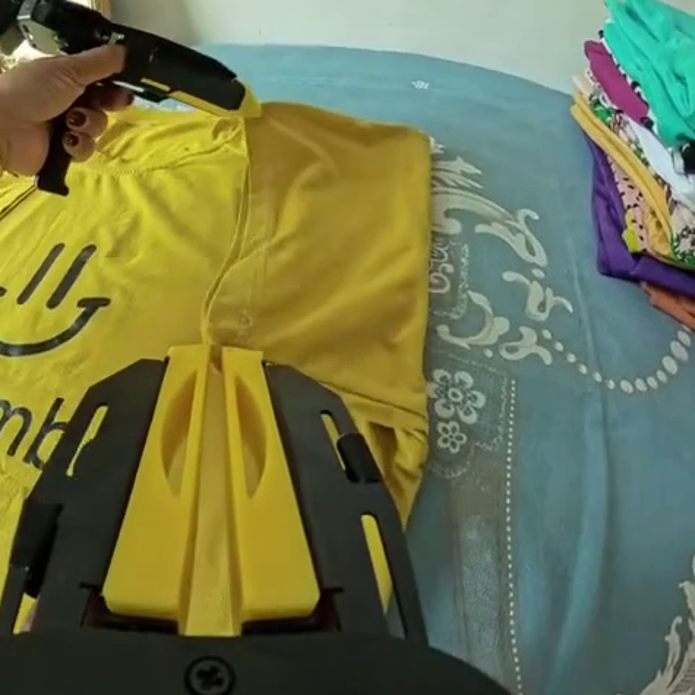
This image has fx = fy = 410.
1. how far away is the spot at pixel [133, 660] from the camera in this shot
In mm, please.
39 millimeters.
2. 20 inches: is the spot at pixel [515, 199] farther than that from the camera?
No.
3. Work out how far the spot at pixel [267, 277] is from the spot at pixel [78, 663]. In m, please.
0.274 meters.
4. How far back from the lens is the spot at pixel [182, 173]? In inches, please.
14.9 inches.
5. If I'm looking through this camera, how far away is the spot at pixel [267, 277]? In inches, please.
11.5 inches.
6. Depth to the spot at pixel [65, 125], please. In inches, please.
7.8 inches.
